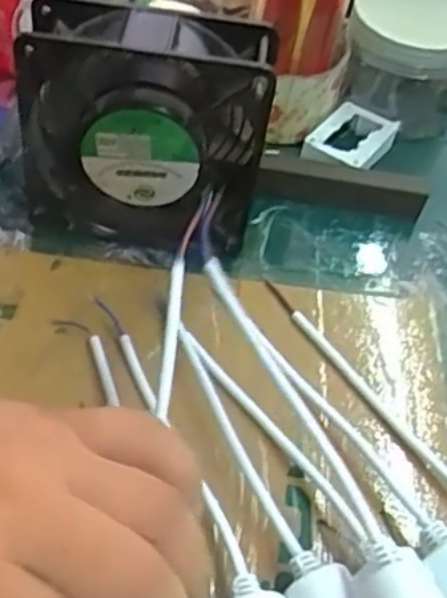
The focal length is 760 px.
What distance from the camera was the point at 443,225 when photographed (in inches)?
18.24

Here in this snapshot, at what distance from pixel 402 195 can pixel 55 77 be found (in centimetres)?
21.5

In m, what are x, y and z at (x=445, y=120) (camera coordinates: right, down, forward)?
(0.148, -0.119, 0.528)

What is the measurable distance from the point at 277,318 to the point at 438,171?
181mm

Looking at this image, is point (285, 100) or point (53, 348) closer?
point (53, 348)

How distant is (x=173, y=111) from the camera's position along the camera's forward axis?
364 mm

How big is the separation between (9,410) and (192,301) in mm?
141

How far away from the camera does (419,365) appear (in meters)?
0.39

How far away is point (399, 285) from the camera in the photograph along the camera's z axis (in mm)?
427

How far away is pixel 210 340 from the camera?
0.37 metres

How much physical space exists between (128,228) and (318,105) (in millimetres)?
145

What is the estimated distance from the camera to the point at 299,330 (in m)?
0.39

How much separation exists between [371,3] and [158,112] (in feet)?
0.66

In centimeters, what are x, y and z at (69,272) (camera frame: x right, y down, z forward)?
(-8.3, -1.4, 40.3)

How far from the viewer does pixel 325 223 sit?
0.45m

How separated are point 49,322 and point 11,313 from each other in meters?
0.02

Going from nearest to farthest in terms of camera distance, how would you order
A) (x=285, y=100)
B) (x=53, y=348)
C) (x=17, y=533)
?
(x=17, y=533)
(x=53, y=348)
(x=285, y=100)

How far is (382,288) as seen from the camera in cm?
42.5

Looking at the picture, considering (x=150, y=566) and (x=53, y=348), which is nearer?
(x=150, y=566)

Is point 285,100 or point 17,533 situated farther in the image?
point 285,100

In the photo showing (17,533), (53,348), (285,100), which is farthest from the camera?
(285,100)

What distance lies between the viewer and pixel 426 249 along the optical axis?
450 mm

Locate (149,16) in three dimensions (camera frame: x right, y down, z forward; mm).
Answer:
(-35, -131, 358)
